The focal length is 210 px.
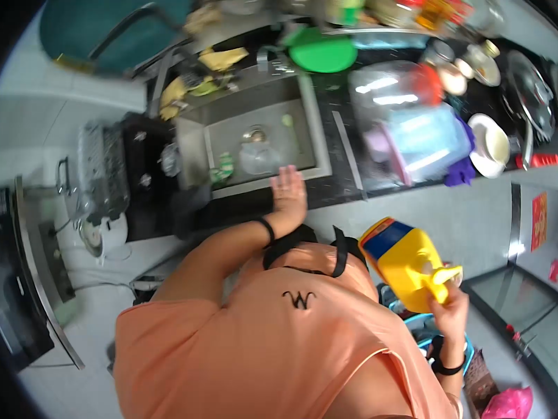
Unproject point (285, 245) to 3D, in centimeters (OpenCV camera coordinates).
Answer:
(1.3, 8.3, 48.4)

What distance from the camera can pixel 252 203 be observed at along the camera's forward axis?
64.4 centimetres

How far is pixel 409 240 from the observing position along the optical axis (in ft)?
1.178

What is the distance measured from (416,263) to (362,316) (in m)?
0.160

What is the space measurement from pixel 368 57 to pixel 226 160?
2.040 ft

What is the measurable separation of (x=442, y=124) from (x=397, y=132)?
14.6cm

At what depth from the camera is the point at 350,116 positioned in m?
0.544

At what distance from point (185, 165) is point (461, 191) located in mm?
1707

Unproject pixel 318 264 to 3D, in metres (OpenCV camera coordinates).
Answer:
(0.081, 0.115, 0.433)

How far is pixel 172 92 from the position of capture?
63.2 cm

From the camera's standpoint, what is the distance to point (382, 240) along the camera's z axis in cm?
44.3

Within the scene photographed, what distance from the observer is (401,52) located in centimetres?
46.6

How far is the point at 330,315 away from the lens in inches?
7.64

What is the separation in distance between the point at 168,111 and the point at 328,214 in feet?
3.926

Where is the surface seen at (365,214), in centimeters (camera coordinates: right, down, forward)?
(55.4, 3.2, 129.8)

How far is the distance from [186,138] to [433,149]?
2.634ft

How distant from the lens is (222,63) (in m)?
0.497

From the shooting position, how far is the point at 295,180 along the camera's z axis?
59.1cm
